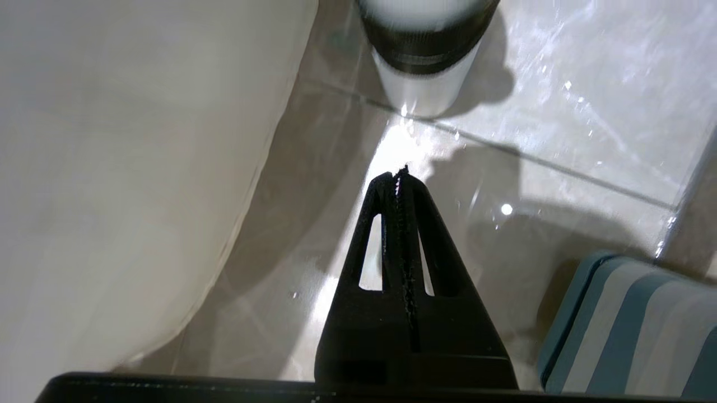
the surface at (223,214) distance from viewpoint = 0.331 m
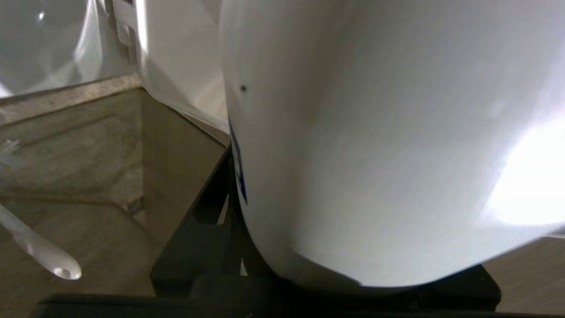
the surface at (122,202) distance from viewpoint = 1.017 m
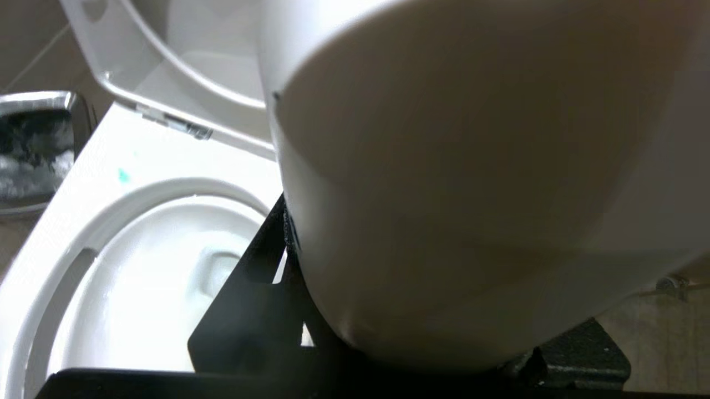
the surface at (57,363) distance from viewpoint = 0.430 m
